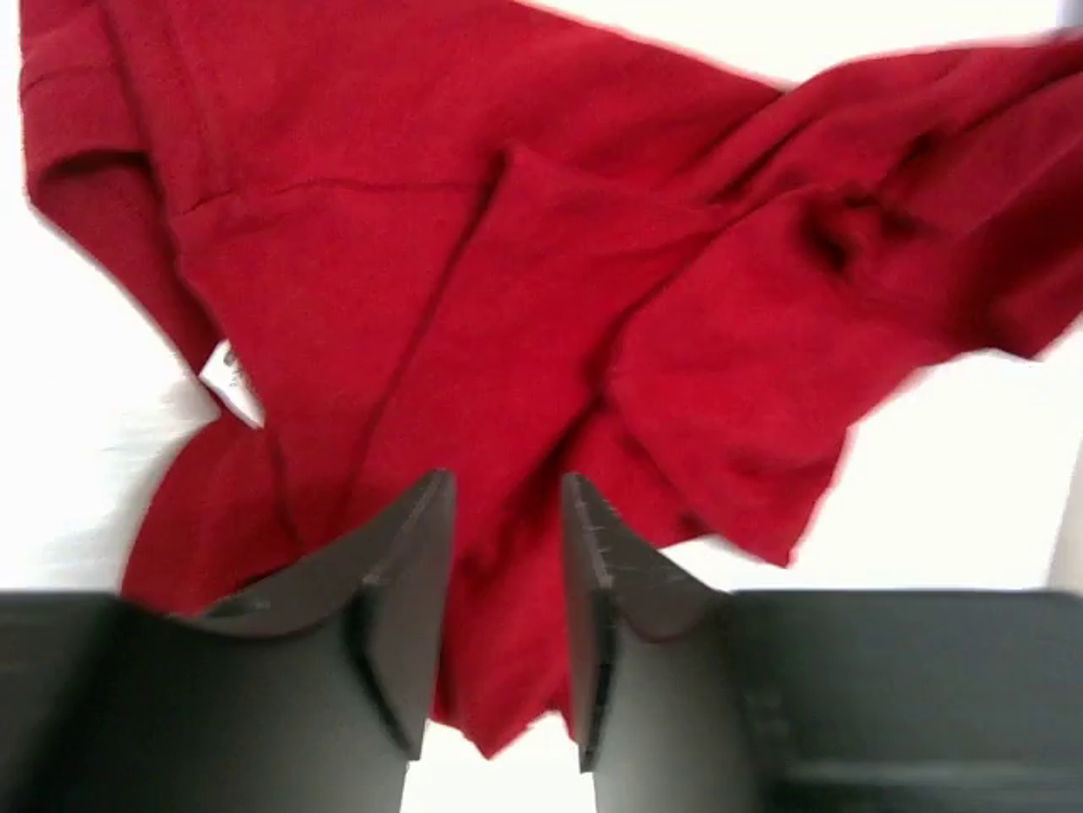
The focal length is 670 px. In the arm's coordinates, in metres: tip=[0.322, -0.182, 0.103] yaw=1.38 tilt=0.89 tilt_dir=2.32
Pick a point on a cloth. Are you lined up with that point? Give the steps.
Cloth: pixel (505, 244)
Spot straight below the gripper: (365, 422)
Offset right in the picture ≈ 0.049 m
Offset up in the picture ≈ 0.056 m
Picture right, in the arm's axes = (cos(yaw), sin(yaw)) = (cos(1.38), sin(1.38)) = (0.190, 0.982)
Picture up, in the arm's axes = (-sin(yaw), cos(yaw)) = (-0.982, 0.190)
Move = offset right × picture right + offset up × picture up = 0.049 × (0.190, 0.982) + 0.056 × (-0.982, 0.190) = (-0.046, 0.059) m
Target = tip + move = (0.322, -0.182) + (-0.046, 0.059) = (0.276, -0.123) m
Distance to move = √((-0.046)² + 0.059²) = 0.075 m
Lined up (within 0.02 m)? 0.075 ≥ 0.02, so no
